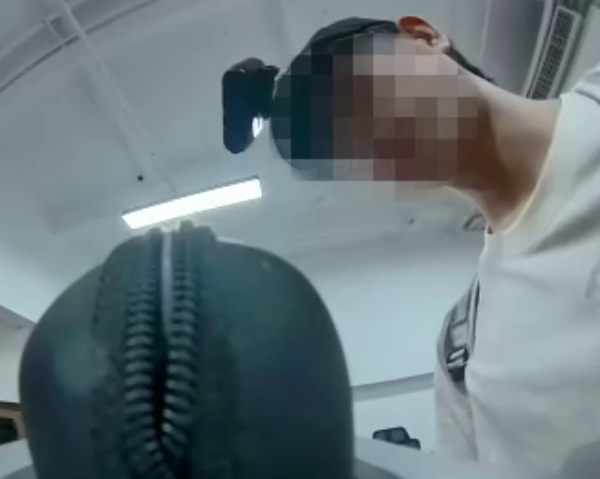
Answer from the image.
I want to know how far the zip at pixel 165,357 is from the camera.
A) 0.2 ft
B) 0.7 ft
C) 0.4 ft
-> A
What depth does the camera see the surface at 407,229 at?
A) 12.0 ft
B) 4.3 ft
C) 7.2 ft
D) 20.0 ft
-> A
Answer this for the image: the surface at 379,267 closer to the camera than the surface at 156,214?
A) No
B) Yes
-> A
Distance, the surface at 319,191 to the zip at pixel 165,357?
A) 10.2 ft
B) 4.9 ft
C) 14.8 ft
D) 7.1 ft
-> A
The surface at 200,52 or the surface at 174,414: which one is farther away from the camera?
A) the surface at 200,52
B) the surface at 174,414
-> A
